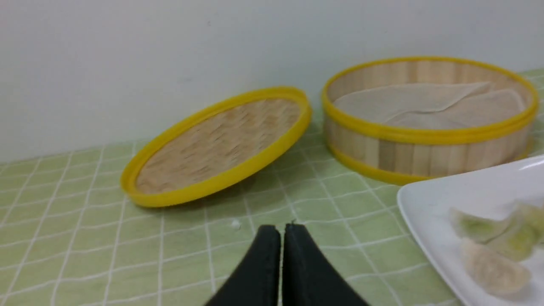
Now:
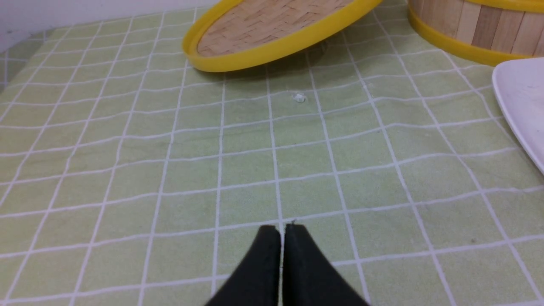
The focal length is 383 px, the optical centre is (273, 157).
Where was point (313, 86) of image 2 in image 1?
[247, 213]
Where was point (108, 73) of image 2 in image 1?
[44, 211]
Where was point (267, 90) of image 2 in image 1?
[205, 219]
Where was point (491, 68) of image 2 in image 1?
[397, 188]
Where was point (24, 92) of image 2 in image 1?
out of view
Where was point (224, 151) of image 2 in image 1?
[163, 287]
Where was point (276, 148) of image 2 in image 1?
[215, 280]
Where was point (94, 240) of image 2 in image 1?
out of view
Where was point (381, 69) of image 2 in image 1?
[307, 193]
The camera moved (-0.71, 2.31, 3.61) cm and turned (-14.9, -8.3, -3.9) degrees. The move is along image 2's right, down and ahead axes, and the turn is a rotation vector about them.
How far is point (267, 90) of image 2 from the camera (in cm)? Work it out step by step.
Same point in image 1: (205, 219)
Lens distortion: small
With the camera's turn undone = (205, 219) rotated by (14.9, 8.3, 3.9) degrees = (261, 116)
Parallax in y = 116 - 90 = 26 px
Pixels from centre = 116 - 157 = -41 px
Depth = (focal length * move down - pixels from centre * move ahead) / parallax = (383 * 2.31 - (-41) * 3.61) / 26 = (884.73 - (-148.01)) / 26 = 1032.74 / 26 = 39.7 cm
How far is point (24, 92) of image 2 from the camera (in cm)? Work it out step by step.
Same point in image 1: out of view, so can't triangulate
Estimated depth ≈ 44.1 cm
